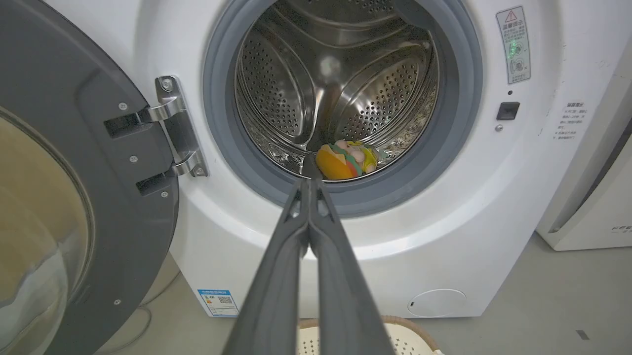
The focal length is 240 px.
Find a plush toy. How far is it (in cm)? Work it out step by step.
Location: (347, 159)
Opposite edges: (315, 159), (377, 159)
Size in pixels = 377 - 315 = 62 px
Actual size ≈ 16.2 cm
Depth = focal length · actual size / size in pixels = 240 · 16.2 / 62 = 62.7 cm
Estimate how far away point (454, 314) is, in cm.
50.4
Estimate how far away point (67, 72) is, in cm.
20.3
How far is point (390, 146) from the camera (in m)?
0.672
